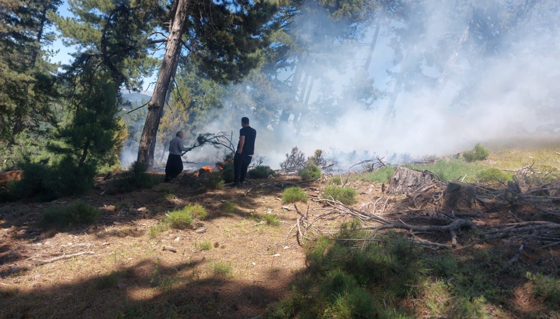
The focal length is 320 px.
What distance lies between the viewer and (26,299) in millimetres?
3229

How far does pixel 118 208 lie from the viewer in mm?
5980

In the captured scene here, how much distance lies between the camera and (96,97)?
6609mm

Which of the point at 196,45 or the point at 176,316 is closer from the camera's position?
the point at 176,316

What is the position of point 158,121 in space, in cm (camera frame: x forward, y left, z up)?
(959, 369, 114)

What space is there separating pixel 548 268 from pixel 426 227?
1.23m

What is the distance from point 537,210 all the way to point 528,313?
7.23 ft

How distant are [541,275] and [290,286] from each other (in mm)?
2211

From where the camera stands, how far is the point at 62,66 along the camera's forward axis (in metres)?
11.2

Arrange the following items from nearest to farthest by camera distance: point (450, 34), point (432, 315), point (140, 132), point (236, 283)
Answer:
point (432, 315) < point (236, 283) < point (450, 34) < point (140, 132)

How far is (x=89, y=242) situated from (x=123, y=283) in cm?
158

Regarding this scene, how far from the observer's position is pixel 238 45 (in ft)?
33.9

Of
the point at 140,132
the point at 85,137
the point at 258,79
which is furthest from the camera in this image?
the point at 140,132

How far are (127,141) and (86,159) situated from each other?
32.4 m

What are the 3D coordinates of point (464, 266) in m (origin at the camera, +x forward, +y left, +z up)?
(3.11, -1.81, -1.05)

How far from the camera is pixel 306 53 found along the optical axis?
21484mm

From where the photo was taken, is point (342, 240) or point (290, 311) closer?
point (290, 311)

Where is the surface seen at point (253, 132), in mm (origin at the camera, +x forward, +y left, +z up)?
(7738, 645, 668)

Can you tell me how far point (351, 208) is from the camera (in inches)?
204

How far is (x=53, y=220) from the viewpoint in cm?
513

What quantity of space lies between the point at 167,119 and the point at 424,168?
2672 cm

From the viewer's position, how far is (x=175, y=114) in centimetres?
3072
